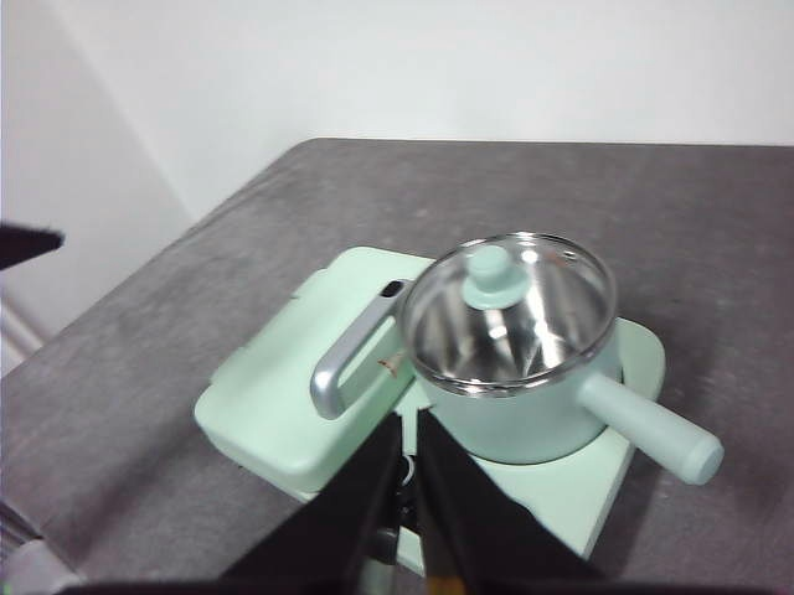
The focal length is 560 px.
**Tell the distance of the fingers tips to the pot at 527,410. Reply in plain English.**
The pot at 527,410 sits 25.5 cm from the gripper's fingertips.

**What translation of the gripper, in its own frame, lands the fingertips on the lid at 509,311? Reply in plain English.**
The TCP reaches the lid at 509,311 after a tool-frame translation of 7.1 cm to the right, 8.0 cm down and 25.7 cm forward.

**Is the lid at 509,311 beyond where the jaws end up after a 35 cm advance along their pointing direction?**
No

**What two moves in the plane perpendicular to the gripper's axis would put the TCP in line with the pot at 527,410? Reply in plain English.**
To line the gripper up with the pot at 527,410 in its own frame, it should move 7.8 cm to the right and 12.9 cm down.

